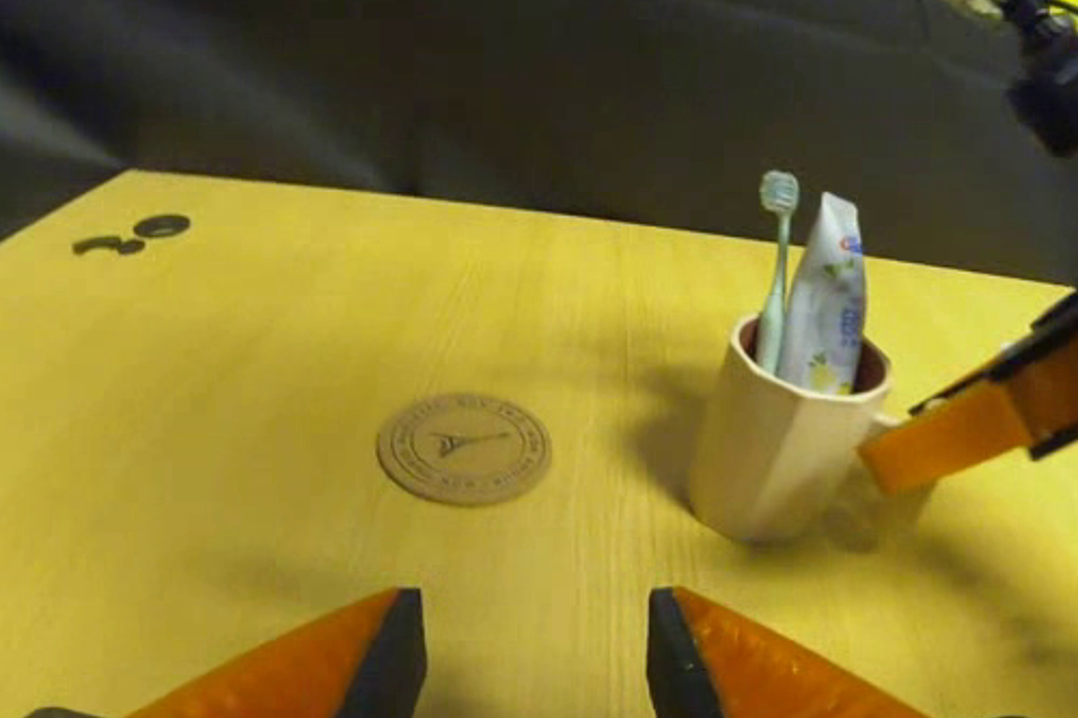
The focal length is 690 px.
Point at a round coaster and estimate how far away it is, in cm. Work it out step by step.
Pixel: (460, 443)
Edge pixels: (378, 448), (548, 448)
Size in pixels = 548 − 378 = 170 px
Real size ≈ 8.9 cm
Depth = focal length × real size ÷ size in pixels = 690 × 8.9 ÷ 170 = 36.1 cm
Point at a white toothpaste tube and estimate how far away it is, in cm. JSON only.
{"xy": [824, 313], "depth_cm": 28.9}
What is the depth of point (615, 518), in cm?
31.2
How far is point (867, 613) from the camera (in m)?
0.263
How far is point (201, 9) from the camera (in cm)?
52.3
